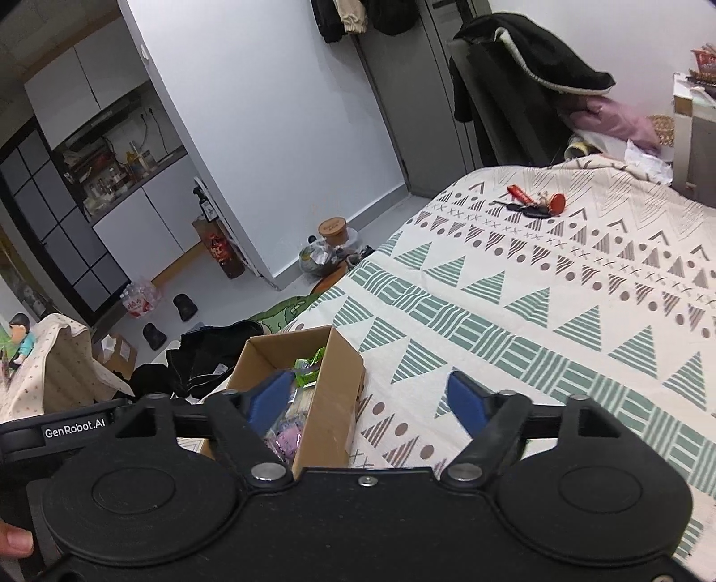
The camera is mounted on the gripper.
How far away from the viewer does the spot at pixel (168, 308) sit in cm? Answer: Somewhere near 195cm.
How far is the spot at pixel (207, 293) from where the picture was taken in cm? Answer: It's roughly 189cm from the lens.
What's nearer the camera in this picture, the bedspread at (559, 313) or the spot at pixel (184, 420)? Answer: The spot at pixel (184, 420).
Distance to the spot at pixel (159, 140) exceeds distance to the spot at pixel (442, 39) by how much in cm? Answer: The spot at pixel (159, 140) is farther by 127cm.
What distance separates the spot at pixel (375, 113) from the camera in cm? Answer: Maybe 160cm.
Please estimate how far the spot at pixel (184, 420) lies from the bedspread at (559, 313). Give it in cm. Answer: roughly 45cm
